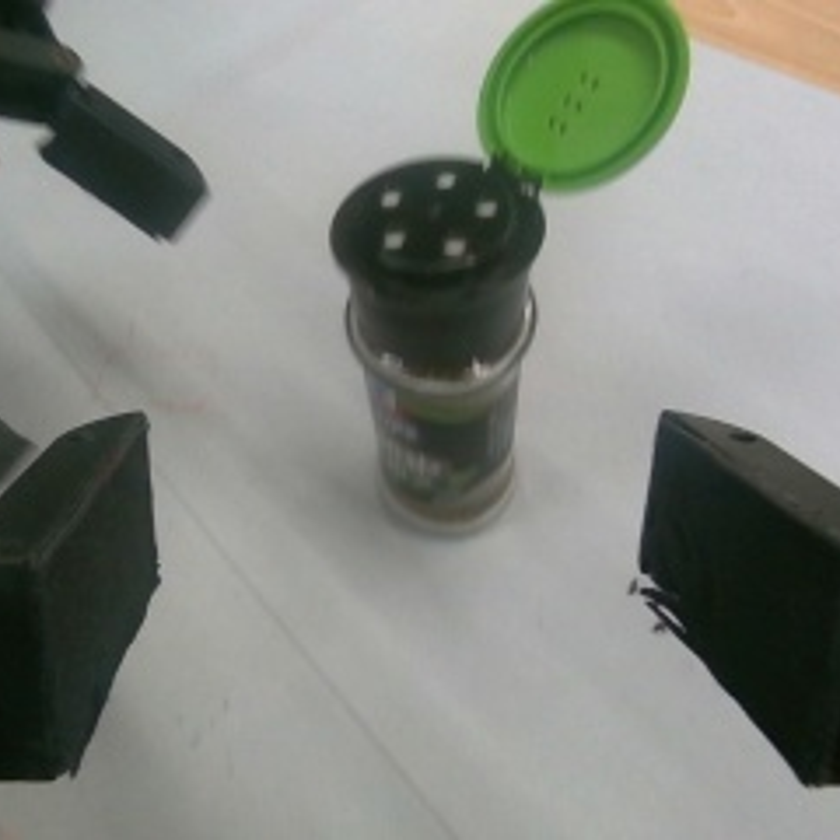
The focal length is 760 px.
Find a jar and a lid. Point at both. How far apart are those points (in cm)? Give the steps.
Jar: at (442, 397), depth ≈ 16.3 cm
Lid: at (582, 92), depth ≈ 15.0 cm
Difference across the image ≈ 6.5 cm
Depth difference = 16.3 − 15.0 = 1.3 cm
Distance = √(difference across the image² + depth difference²) = √(6.5² + 1.3²) = 6.6 cm
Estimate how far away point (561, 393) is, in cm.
24.3
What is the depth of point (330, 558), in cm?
22.3
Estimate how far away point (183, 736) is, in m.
0.20
